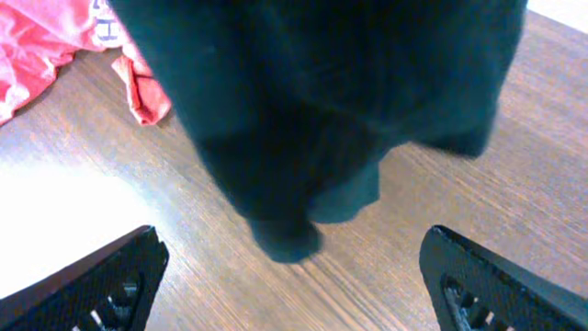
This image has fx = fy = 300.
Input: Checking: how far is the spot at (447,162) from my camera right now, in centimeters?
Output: 31.2 cm
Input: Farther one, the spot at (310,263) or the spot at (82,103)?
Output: the spot at (82,103)
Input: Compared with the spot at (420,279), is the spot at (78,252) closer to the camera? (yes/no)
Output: no
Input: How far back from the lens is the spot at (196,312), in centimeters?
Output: 29.3 cm
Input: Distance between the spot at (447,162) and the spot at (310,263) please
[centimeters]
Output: 17.8 cm
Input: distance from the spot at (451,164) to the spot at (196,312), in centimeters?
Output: 30.0 cm
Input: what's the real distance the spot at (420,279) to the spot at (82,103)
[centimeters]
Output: 46.3 cm
